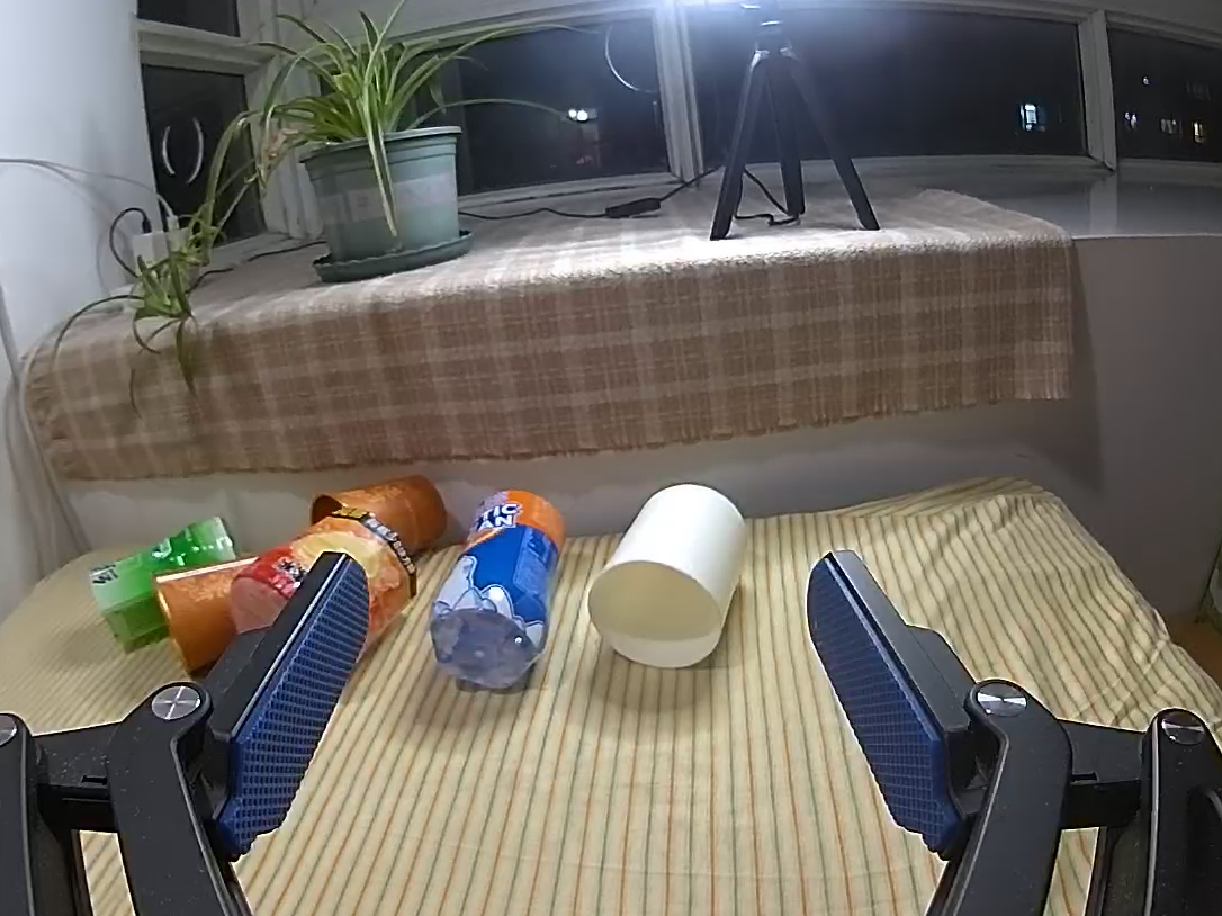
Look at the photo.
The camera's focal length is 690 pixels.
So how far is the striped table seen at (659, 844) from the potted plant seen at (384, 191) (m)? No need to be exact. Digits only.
0.48
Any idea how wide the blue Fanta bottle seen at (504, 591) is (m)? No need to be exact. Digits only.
0.06
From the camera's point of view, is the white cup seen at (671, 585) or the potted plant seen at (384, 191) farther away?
potted plant
